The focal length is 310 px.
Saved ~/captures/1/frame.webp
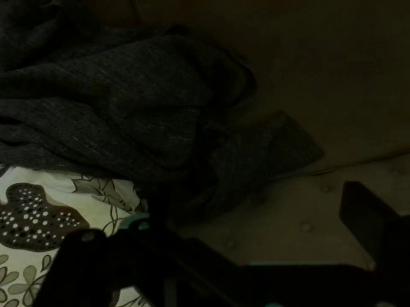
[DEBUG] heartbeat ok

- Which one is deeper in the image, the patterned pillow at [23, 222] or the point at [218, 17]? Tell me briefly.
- Probably the point at [218, 17].
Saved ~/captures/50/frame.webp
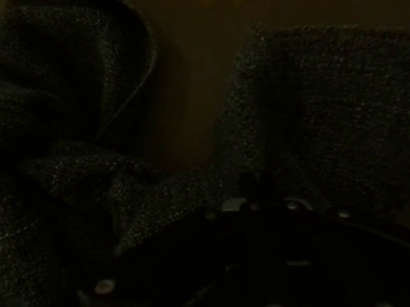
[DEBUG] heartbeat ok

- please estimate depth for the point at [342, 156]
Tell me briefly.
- Looks like 8.1 in.
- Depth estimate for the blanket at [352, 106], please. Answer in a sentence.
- It's about 7.9 in away.
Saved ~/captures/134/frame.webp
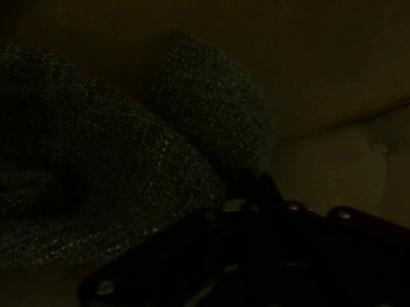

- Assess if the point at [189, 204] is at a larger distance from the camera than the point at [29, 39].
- nope
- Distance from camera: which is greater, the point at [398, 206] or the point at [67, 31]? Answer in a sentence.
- The more distant is the point at [398, 206].
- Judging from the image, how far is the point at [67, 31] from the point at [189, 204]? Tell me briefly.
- About 6.5 in apart.
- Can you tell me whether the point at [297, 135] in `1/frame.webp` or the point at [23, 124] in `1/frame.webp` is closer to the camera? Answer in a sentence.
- It looks like the point at [23, 124] in `1/frame.webp` is nearer.
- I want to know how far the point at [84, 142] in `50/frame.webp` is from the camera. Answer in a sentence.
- That's 9.4 in.
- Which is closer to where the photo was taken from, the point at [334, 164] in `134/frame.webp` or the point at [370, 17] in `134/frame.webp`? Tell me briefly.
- Looks like the point at [370, 17] in `134/frame.webp`.
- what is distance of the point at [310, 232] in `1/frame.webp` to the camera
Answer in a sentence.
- I'd say 25.8 in.
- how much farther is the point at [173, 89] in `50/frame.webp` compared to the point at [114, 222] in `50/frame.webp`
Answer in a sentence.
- Depth difference is 1.9 in.
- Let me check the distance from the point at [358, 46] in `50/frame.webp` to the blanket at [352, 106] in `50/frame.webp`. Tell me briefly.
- Roughly 1.5 in.
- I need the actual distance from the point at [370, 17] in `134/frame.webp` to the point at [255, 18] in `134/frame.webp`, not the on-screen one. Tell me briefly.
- Close to 4.2 in.
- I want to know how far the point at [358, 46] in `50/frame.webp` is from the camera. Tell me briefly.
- Roughly 7.8 in from the viewpoint.
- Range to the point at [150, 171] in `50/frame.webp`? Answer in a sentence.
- Its depth is about 8.4 in.
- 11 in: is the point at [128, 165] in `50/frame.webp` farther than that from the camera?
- nope
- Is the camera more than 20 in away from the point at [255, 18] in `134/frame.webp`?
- nope
